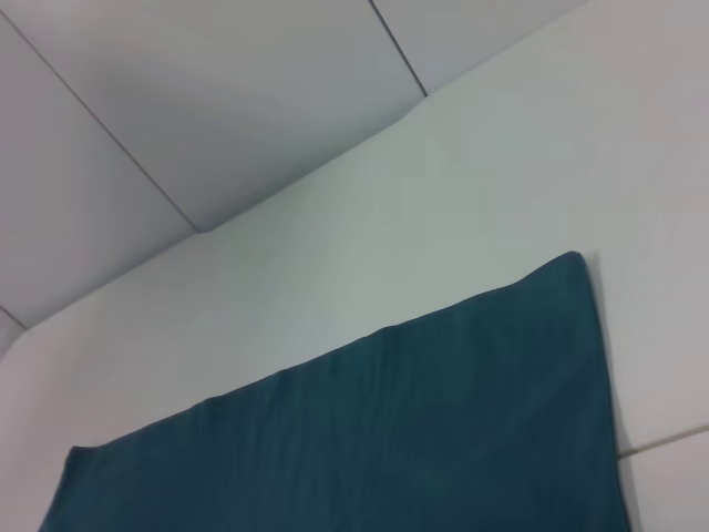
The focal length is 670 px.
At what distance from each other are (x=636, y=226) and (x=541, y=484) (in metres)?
0.20

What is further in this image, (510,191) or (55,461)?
(55,461)

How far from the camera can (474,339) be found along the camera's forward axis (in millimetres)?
465

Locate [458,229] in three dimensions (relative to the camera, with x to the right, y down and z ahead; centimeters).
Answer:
(8.4, -3.3, 58.5)

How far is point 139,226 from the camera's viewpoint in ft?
3.32

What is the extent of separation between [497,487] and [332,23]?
1.990 ft

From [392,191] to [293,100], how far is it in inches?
9.18

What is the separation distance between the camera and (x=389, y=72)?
83.2cm

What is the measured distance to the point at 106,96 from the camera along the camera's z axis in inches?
35.14

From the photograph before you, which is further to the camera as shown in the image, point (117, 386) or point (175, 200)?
point (175, 200)

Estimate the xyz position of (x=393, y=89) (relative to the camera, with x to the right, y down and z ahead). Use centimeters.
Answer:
(4.1, -22.4, 84.5)

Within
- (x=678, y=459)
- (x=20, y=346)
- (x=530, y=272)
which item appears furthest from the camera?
(x=20, y=346)

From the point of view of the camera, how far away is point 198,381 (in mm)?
659

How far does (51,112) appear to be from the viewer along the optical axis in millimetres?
914

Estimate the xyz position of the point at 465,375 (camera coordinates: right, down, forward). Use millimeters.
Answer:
(69, 71, 445)

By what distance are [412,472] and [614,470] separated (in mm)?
122

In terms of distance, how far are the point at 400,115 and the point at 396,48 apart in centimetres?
8.7

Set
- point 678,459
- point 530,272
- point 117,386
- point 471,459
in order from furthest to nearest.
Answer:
point 117,386, point 530,272, point 471,459, point 678,459

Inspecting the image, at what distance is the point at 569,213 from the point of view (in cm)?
51.0

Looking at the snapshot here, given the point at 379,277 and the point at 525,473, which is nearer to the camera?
the point at 525,473

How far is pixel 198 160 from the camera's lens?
93.5cm

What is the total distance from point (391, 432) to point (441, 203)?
0.860ft

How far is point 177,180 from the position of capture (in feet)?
3.14
